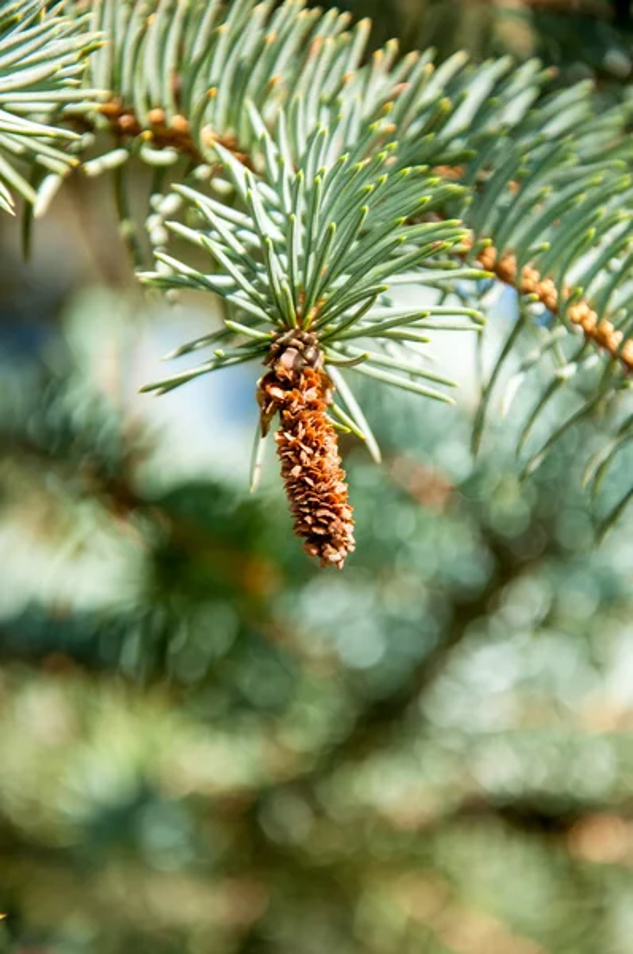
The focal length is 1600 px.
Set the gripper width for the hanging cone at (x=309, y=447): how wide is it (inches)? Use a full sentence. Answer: The hanging cone at (x=309, y=447) is approximately 0.3 in in width.
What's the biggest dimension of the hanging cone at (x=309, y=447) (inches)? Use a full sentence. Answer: The physical length of the hanging cone at (x=309, y=447) comes to roughly 1.1 in.
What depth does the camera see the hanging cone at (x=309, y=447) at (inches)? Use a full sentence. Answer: The depth of the hanging cone at (x=309, y=447) is 7.7 in.
